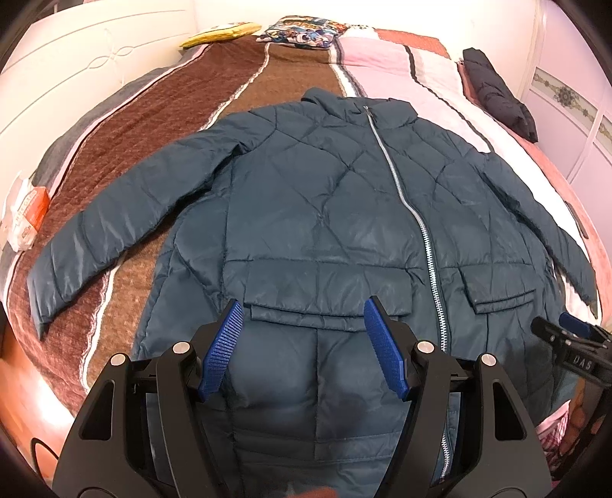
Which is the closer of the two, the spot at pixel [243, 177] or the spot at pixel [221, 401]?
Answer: the spot at pixel [221, 401]
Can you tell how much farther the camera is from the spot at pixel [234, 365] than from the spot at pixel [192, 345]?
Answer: 7.5 centimetres
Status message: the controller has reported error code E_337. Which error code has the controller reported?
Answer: E_337
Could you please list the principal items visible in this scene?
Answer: The scene contains a jacket, a bed with a striped blanket, a patterned cushion, a yellow item, a dark padded item, an orange and white plastic item, and robot grippers.
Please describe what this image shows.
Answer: A robot gripper is positioned above a quilted, zip-fronted jacket that is spread out on a bed with a striped blanket, while part of another gripper is visible at the right.
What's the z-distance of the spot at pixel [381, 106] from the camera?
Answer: 41.4 centimetres
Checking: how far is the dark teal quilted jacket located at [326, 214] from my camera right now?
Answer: 22.9 centimetres
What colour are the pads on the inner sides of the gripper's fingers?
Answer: The pads are blue.
